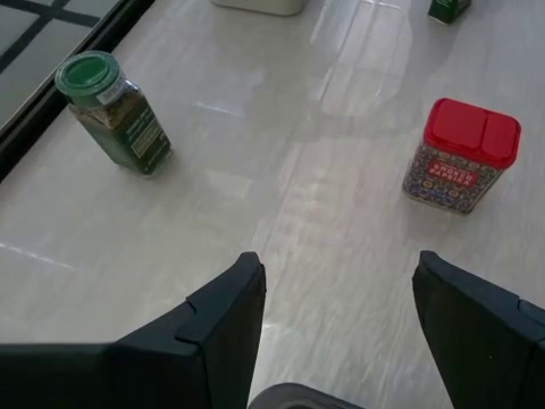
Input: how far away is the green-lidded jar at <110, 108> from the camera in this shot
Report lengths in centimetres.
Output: 28.6 cm.
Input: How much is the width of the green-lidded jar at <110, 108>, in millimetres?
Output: 56 mm.
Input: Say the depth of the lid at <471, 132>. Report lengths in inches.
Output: 10.5 in.
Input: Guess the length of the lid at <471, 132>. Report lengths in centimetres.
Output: 6.5 cm.
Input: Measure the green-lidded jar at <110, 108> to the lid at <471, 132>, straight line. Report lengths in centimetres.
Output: 27.5 cm.
